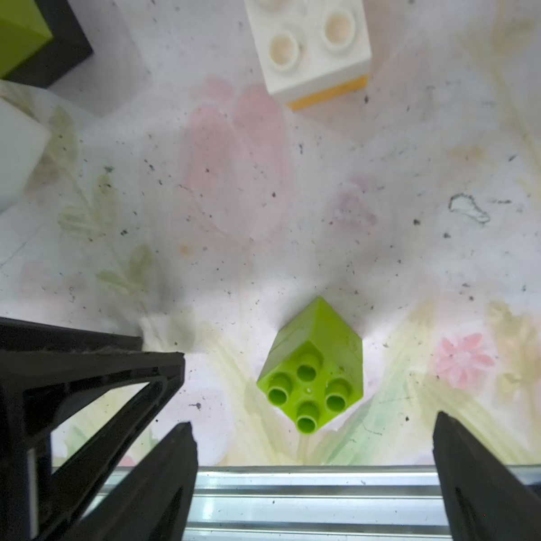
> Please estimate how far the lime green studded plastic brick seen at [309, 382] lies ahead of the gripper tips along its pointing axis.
0.9 inches
